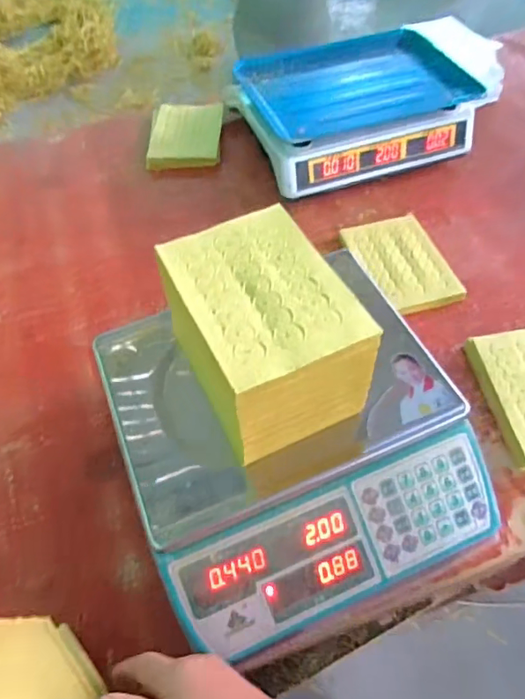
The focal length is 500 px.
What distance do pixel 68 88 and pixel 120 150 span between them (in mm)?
2034

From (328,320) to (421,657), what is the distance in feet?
3.605

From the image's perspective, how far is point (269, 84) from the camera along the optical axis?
77.8 centimetres

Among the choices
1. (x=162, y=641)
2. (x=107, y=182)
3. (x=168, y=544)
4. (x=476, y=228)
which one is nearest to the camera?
(x=168, y=544)

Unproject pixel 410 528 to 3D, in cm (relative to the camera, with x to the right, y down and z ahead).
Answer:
(13.0, 15.7, 44.1)

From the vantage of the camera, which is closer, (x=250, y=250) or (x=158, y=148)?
(x=250, y=250)

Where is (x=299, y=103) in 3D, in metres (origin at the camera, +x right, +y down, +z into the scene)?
(0.056, -0.370, 0.757)

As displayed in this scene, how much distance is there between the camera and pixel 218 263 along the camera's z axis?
40.8 centimetres

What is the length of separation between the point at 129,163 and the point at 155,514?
64.0cm

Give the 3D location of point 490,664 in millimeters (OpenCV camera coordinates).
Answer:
(525, 726, 1162)

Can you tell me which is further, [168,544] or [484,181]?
[484,181]

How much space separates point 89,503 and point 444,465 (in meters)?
0.356

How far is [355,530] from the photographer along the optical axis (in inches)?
17.12

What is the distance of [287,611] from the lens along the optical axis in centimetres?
41.6

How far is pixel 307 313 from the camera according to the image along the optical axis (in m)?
0.374

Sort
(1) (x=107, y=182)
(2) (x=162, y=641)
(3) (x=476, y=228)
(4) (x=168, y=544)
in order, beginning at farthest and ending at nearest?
(1) (x=107, y=182) > (3) (x=476, y=228) > (2) (x=162, y=641) > (4) (x=168, y=544)

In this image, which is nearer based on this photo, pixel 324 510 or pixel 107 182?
pixel 324 510

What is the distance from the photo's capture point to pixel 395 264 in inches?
26.29

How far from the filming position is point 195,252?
0.414 meters

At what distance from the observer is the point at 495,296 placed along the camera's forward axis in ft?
2.144

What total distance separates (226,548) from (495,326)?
42.8 centimetres

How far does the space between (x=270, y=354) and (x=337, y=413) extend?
0.107 metres

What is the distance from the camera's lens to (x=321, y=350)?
1.165ft
